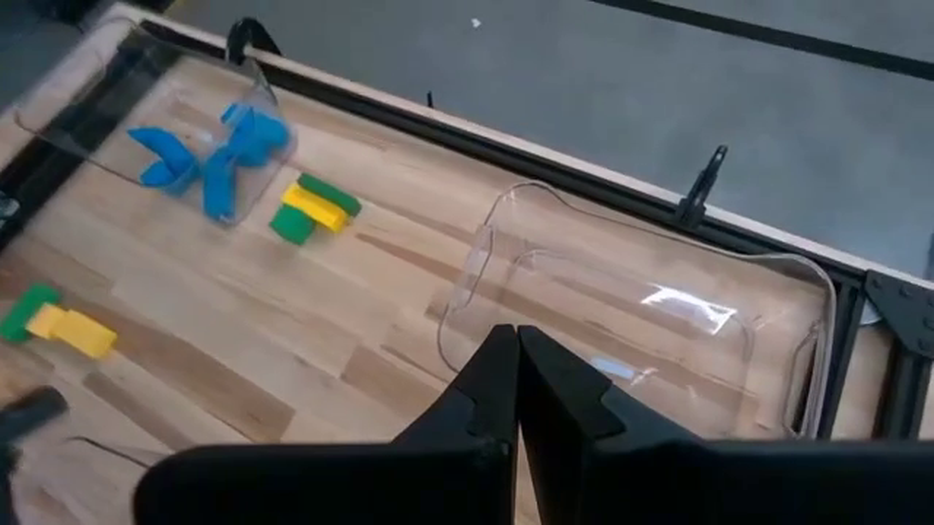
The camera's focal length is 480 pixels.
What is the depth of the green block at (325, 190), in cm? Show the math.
True size: about 8.1 cm
Opposite edges: (299, 175), (360, 211)
Apparent size = sqrt((360 - 299)^2 + (211 - 175)^2) = 71 px
Distance = focal length * true size / apparent size = 480 * 8.1 / 71 = 54.8 cm
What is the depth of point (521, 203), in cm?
50.7
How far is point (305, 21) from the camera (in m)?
2.01
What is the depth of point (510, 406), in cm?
6.8
